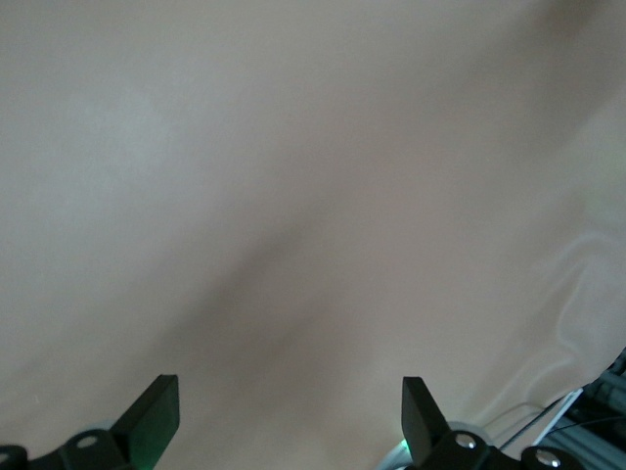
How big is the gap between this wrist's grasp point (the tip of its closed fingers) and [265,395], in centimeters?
41.0

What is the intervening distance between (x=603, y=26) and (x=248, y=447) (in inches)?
35.77

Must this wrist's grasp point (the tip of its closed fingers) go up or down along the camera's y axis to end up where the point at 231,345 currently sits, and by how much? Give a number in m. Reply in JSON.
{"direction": "down", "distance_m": 0.080}

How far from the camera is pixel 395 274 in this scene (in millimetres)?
584

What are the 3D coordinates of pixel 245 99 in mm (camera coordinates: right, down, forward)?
(-88, -175, 473)

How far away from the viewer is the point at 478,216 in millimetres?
625

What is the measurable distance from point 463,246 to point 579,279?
0.30 metres

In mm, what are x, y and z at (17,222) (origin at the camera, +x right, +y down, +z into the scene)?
(-325, -18, 408)

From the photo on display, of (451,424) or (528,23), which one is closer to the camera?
(528,23)

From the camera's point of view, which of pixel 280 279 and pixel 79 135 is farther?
pixel 280 279

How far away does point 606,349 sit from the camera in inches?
31.25

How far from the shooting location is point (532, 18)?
608mm

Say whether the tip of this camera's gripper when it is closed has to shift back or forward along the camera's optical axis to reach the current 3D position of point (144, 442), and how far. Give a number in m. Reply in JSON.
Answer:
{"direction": "back", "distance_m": 0.044}

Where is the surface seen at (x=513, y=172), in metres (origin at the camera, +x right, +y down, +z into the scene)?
(0.333, -0.112, 0.638)

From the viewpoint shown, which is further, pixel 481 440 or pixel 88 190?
pixel 88 190

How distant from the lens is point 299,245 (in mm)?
524

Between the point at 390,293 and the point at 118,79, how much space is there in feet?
1.50

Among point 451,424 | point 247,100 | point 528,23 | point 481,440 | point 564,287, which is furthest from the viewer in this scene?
point 564,287

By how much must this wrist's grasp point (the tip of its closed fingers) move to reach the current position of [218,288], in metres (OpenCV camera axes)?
(-0.117, 0.002, 0.330)

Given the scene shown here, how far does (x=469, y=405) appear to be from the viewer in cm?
67.6

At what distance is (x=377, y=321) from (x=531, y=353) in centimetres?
35.4

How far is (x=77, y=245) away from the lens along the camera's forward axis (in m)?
0.43

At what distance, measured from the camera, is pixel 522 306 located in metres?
0.69

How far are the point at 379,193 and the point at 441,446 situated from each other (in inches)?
18.61

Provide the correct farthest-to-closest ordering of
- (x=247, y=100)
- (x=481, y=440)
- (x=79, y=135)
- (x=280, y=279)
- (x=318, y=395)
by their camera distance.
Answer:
1. (x=318, y=395)
2. (x=280, y=279)
3. (x=247, y=100)
4. (x=79, y=135)
5. (x=481, y=440)

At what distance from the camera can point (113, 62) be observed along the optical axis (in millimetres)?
418

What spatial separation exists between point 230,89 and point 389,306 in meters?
0.38
